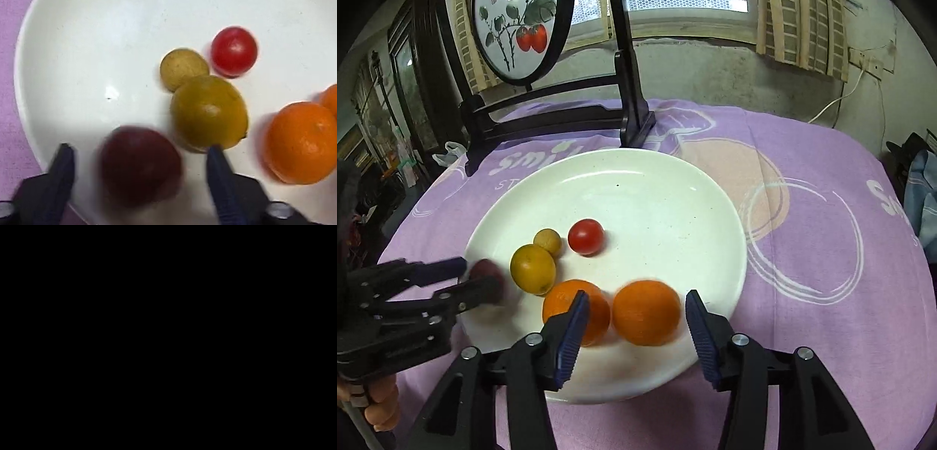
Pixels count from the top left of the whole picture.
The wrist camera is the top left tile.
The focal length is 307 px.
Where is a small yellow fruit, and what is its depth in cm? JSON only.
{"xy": [184, 68], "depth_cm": 16.4}
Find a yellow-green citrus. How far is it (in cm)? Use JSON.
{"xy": [208, 111], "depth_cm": 13.8}
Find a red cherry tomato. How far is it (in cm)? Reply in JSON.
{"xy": [234, 51], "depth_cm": 17.5}
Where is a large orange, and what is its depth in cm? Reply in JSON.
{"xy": [303, 141], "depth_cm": 13.2}
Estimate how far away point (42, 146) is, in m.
0.129
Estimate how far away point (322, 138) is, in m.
0.132
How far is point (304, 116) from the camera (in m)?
0.137
